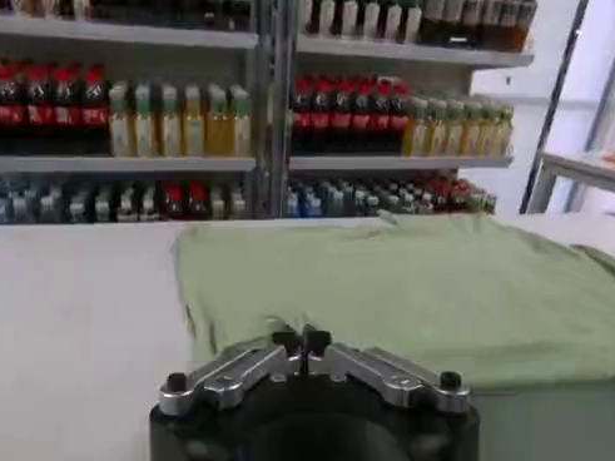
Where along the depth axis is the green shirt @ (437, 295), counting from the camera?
49 cm.

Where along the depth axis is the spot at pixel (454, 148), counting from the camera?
155 cm.

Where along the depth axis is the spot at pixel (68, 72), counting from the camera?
112 cm.

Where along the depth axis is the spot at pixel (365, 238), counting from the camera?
62 cm.

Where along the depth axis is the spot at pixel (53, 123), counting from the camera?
111 cm.

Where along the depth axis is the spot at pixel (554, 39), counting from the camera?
225 cm.

